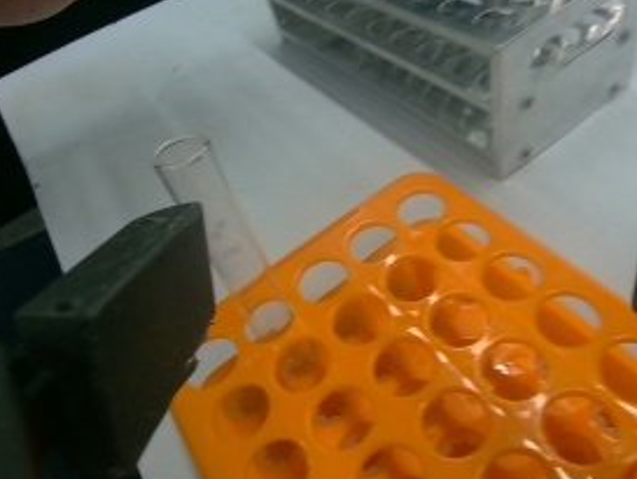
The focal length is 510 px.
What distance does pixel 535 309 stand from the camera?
14.4 cm

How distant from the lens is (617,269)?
7.73 inches

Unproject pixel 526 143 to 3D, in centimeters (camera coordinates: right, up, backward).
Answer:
(10.3, 4.7, -23.9)

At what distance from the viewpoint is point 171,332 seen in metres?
0.085

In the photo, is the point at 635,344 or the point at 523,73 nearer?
the point at 635,344

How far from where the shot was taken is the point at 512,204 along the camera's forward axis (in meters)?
0.234

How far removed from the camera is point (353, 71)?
1.093 ft

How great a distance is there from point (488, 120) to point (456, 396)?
14.1cm

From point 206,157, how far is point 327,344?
68 mm

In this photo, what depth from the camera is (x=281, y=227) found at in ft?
0.889

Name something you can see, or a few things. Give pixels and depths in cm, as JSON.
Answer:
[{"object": "orange rack", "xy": [477, 372], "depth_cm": 13.8}]

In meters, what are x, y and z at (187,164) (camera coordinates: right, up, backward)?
(-0.031, 0.018, -0.128)

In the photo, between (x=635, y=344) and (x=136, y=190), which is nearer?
(x=635, y=344)

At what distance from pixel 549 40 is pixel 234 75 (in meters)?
0.248

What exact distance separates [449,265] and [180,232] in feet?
0.329

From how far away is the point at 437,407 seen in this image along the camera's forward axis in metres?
0.138

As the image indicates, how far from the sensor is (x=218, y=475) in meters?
0.143

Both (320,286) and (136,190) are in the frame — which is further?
(136,190)
